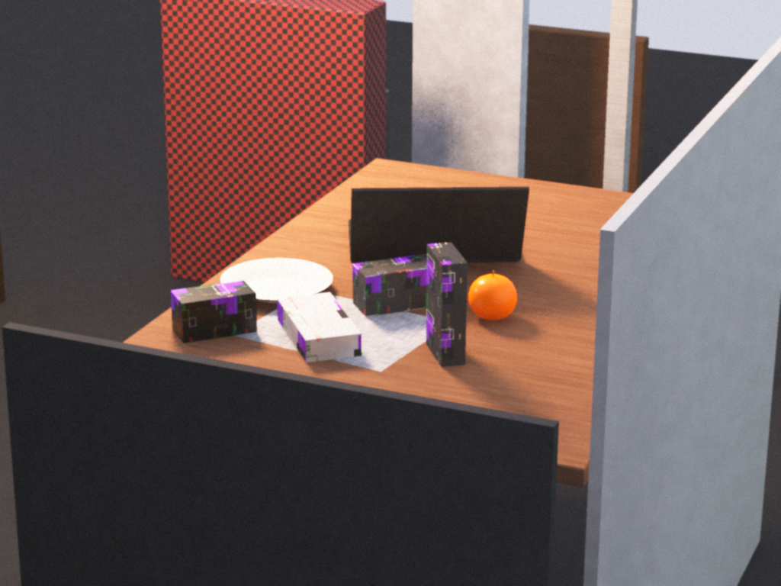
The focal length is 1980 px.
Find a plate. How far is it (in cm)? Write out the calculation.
Position in the image: (280, 278)
Opposite edges: (221, 280), (331, 280)
Apparent span = 331 - 221 = 110 px
Real span ≈ 18.7 cm
Depth = focal length · real span / apparent span = 1980 · 18.7 / 110 = 336.6 cm
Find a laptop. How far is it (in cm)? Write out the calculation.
Position in the image: (438, 220)
Opposite edges: (348, 225), (525, 224)
Apparent span = √((525 - 348)² + (225 - 224)²) = 177 px
Real span ≈ 30.5 cm
Depth = focal length · real span / apparent span = 1980 · 30.5 / 177 = 341.2 cm
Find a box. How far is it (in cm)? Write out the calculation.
Position in the image: (446, 304)
Opposite edges: (445, 366), (447, 243)
Apparent span = √((447 - 445)² + (366 - 243)²) = 123 px
Real span ≈ 19.3 cm
Depth = focal length · real span / apparent span = 1980 · 19.3 / 123 = 310.7 cm
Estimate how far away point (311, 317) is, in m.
3.176
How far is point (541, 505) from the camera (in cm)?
260.9
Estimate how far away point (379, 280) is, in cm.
326.3
